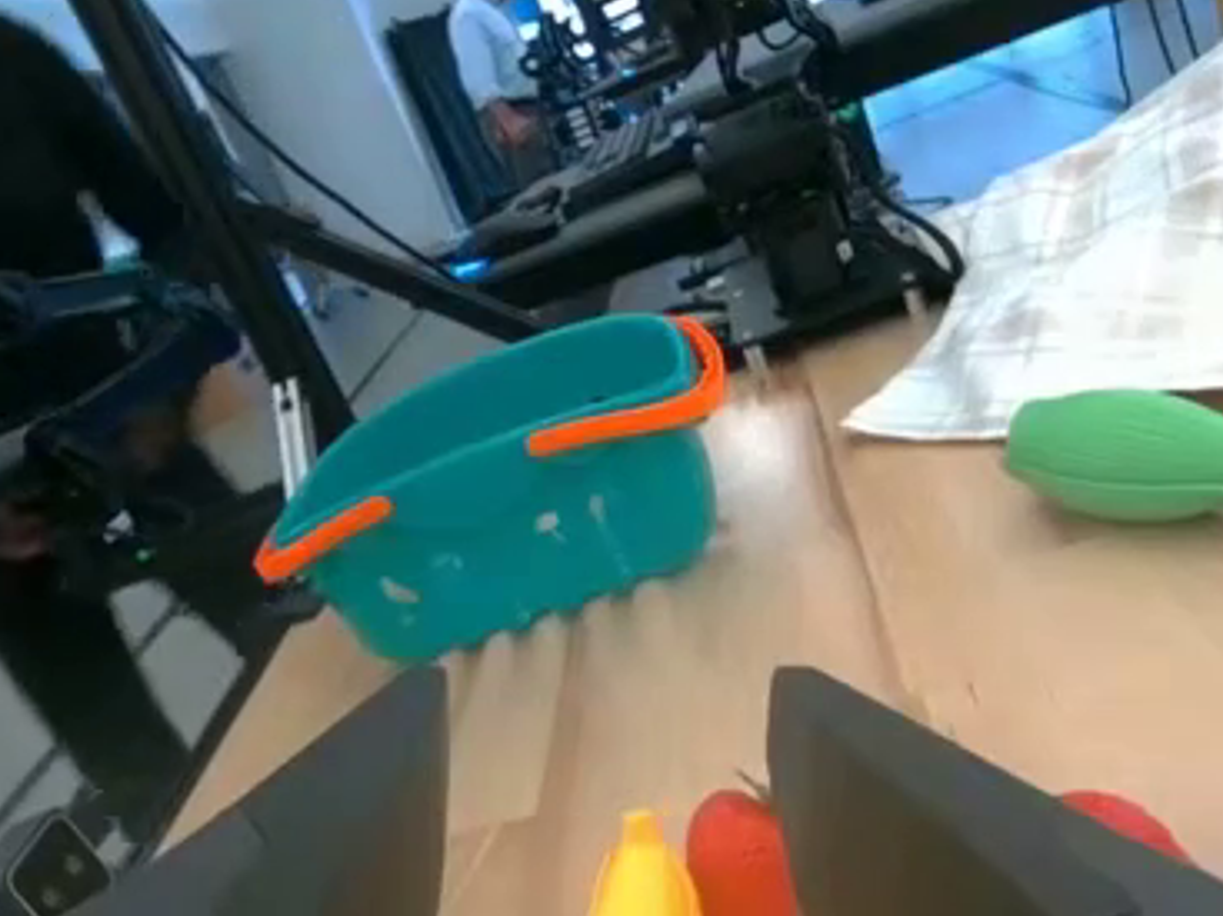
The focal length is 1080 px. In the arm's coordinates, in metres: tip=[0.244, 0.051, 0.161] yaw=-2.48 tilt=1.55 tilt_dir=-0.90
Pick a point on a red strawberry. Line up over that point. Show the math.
Red strawberry: pixel (734, 837)
Spot straight below the gripper: below the image
Error right in the image ≈ -0.012 m
Error up in the image ≈ 0.154 m
Image right, in the arm's axes = (cos(yaw), sin(yaw)) = (cos(-2.48), sin(-2.48)) = (-0.789, -0.614)
Image up, in the arm's axes = (-sin(yaw), cos(yaw)) = (0.614, -0.789)
Move = error right × image right + error up × image up = -0.012 × (-0.789, -0.614) + 0.154 × (0.614, -0.789) = (0.104, -0.114) m
Target = tip + move = (0.244, 0.051) + (0.104, -0.114) = (0.348, -0.063) m
Length of the move = √(0.104² + (-0.114)²) = 0.154 m
Already lined up (within 0.02 m)? 0.154 ≥ 0.02, so no
